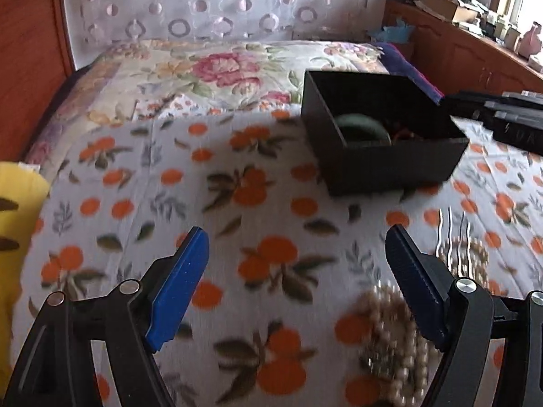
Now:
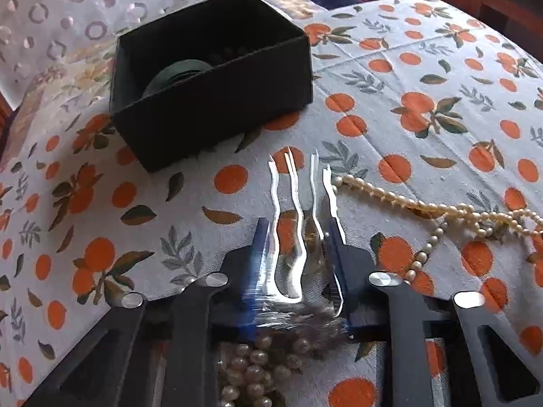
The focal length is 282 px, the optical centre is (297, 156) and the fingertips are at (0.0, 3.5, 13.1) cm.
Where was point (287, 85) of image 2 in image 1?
[445, 168]
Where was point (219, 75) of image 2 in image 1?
[416, 148]
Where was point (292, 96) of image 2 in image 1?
[443, 176]
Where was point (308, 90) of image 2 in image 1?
[450, 174]
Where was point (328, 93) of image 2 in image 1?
[454, 179]
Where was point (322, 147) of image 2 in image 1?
[453, 215]
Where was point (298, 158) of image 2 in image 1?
[439, 218]
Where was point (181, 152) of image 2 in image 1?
[359, 189]
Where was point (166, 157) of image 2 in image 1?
[352, 190]
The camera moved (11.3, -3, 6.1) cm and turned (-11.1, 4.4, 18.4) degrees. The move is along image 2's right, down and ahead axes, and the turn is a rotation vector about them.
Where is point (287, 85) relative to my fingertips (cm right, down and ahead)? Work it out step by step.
In image 1: (445, 168)
Lens distortion: too large to triangulate
Depth: about 17.7 cm
Right of the camera: about -0.7 cm
Down from the camera: about -4.6 cm
From the fingertips = (right, down, depth) - fingertips = (-0.7, -4.6, 17.7) - (0.0, 3.5, 13.1) = (-0.7, -8.1, 4.6) cm
Would closing now pinch that exact spot? no
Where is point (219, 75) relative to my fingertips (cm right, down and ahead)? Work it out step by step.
In image 1: (416, 148)
Lens distortion: too large to triangulate
Depth: about 14.8 cm
Right of the camera: about -4.3 cm
Down from the camera: about -4.5 cm
From the fingertips = (right, down, depth) - fingertips = (-4.3, -4.5, 14.8) - (0.0, 3.5, 13.1) = (-4.3, -8.0, 1.7) cm
Would closing now pinch that exact spot? no
